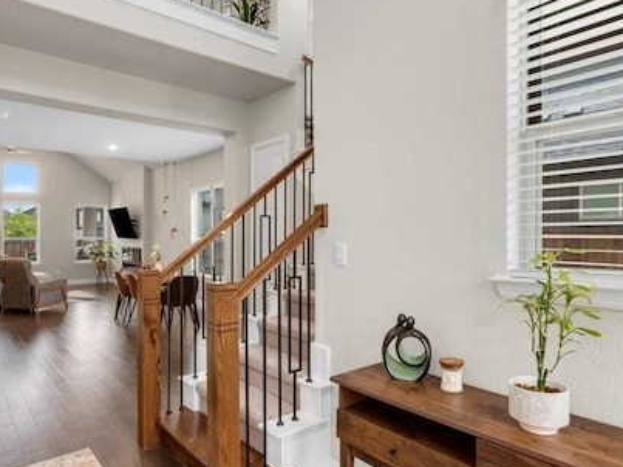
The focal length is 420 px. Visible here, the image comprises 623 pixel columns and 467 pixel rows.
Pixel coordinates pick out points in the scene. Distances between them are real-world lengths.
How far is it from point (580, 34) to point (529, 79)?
20 centimetres

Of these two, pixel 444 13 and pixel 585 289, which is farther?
pixel 444 13

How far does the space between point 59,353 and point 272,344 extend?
3171 mm

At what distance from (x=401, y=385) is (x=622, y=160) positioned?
116 cm

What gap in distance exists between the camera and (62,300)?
7.77 metres

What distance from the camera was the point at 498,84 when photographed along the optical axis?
1775 mm

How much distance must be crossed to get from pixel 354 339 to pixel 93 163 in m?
11.3

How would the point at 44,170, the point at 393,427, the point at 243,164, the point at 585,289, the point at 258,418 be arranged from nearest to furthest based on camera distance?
1. the point at 585,289
2. the point at 393,427
3. the point at 258,418
4. the point at 243,164
5. the point at 44,170

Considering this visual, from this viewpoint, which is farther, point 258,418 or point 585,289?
point 258,418

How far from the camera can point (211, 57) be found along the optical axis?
149 inches

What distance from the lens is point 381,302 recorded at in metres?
2.22

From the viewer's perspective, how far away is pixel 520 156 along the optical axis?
1.75 meters

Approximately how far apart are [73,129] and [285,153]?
193 inches

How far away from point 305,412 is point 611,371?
5.02 ft

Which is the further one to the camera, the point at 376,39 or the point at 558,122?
the point at 376,39

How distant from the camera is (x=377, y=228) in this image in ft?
7.35

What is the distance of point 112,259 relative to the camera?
1186 centimetres

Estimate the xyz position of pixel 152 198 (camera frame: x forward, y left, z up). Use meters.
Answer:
(10.83, 4.17, 0.88)

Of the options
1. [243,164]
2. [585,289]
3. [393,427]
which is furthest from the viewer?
[243,164]

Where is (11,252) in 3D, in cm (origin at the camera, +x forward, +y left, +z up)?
(1070, 791, -52)

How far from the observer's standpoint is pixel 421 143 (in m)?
2.04

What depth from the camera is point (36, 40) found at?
3.41 m

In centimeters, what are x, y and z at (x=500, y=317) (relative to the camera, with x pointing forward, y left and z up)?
(176, -77, -35)
